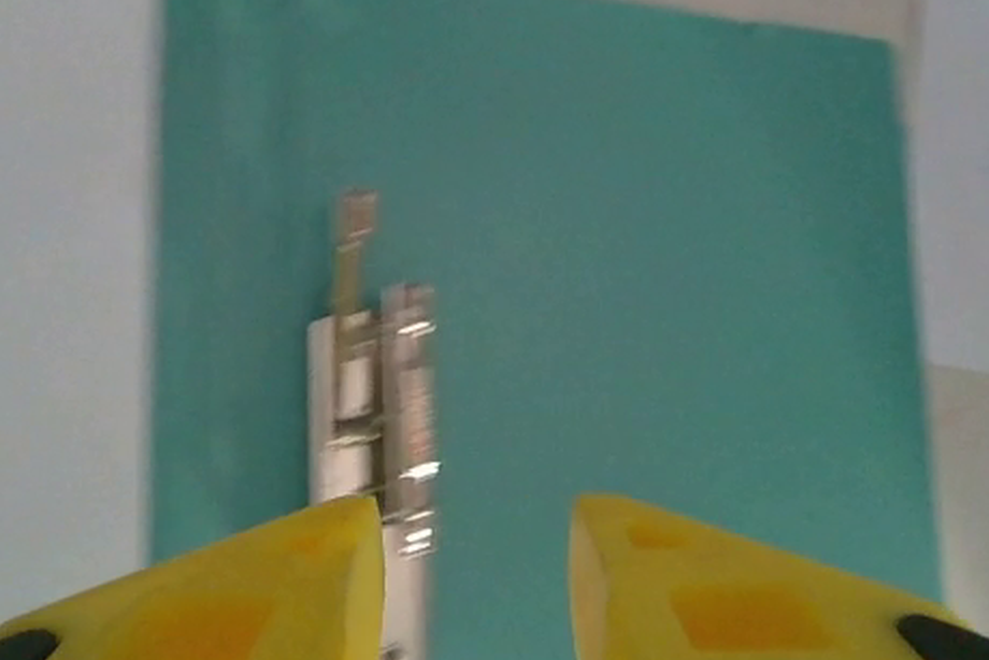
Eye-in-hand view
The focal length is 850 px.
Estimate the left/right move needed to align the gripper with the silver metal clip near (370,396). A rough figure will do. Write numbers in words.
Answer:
Left three centimetres
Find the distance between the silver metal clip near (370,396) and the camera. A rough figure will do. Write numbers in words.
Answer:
Twenty-four centimetres
